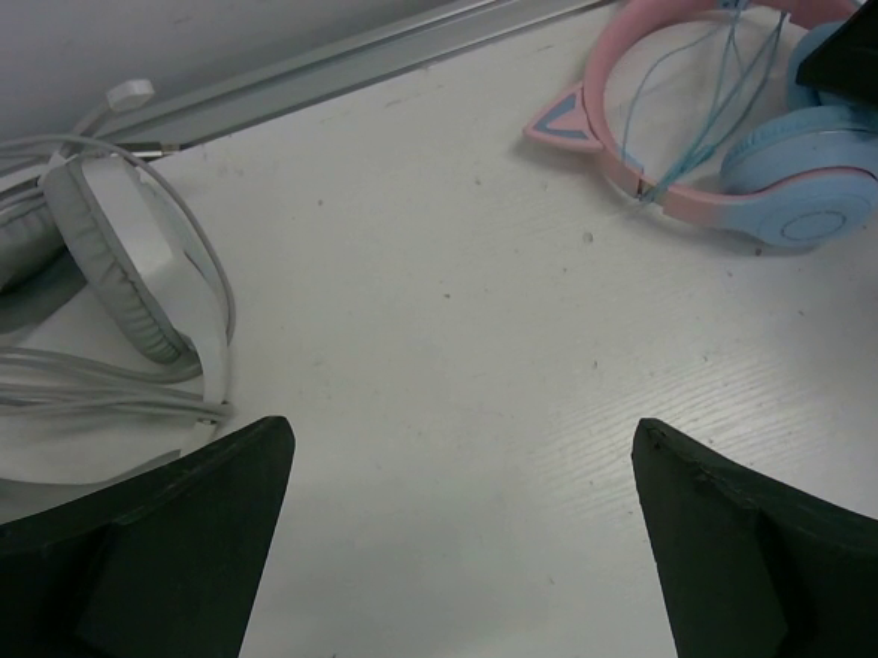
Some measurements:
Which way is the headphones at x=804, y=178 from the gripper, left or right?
The headphones at x=804, y=178 lies to the gripper's right.
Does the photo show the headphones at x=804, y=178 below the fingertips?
No.
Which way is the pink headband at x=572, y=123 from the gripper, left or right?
The pink headband at x=572, y=123 lies to the gripper's right.
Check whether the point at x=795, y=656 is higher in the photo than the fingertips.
No.
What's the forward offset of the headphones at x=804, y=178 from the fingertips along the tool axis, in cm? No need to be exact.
The headphones at x=804, y=178 lies ahead of the gripper tips, along the gripper axis, by 19 cm.
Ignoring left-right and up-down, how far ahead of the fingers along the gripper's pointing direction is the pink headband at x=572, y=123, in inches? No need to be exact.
To be level with the pink headband at x=572, y=123, the gripper must still advance 10 in.
